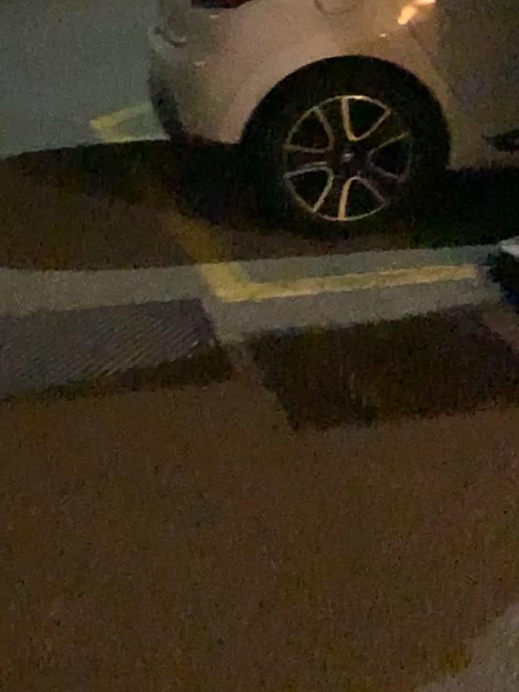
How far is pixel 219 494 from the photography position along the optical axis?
310 centimetres

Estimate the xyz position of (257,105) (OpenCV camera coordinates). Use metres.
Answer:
(0.00, -0.81, 4.62)

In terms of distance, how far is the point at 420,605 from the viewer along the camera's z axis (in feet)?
8.75

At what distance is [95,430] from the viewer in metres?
3.44

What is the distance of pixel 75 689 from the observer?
2440 mm

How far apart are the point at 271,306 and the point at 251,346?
1.00 feet

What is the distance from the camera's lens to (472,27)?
15.2 feet

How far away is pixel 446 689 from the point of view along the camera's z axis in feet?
7.97

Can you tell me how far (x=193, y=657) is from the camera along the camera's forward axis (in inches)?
99.2

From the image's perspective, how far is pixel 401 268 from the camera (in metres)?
4.48

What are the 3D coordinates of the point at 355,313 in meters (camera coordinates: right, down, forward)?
(0.28, -0.10, 4.10)

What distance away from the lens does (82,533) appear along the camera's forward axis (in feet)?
9.66

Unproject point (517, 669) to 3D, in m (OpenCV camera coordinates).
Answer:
(0.44, 0.55, 2.48)
